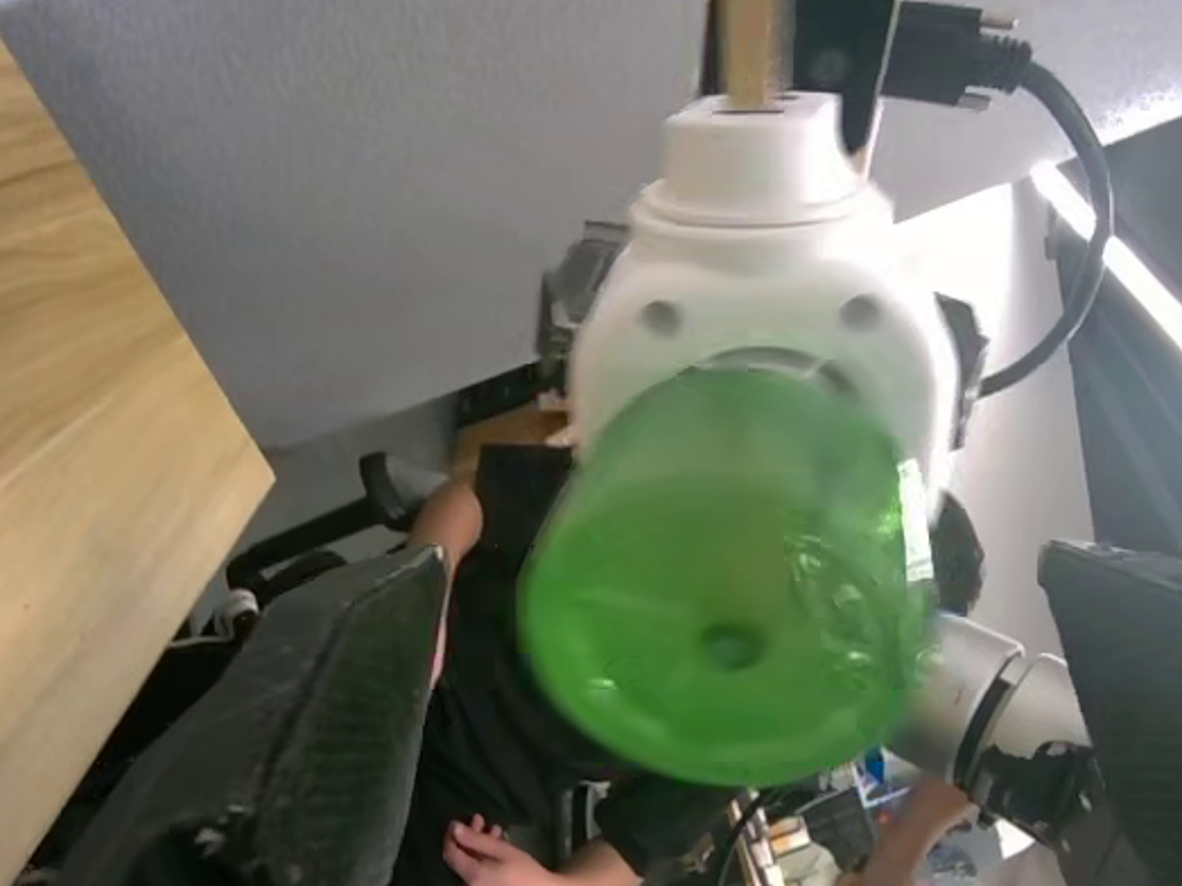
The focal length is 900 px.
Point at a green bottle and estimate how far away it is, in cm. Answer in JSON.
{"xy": [728, 582], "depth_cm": 8.8}
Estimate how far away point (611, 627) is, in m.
0.094
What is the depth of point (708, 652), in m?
0.093
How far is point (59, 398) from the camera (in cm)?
40.1
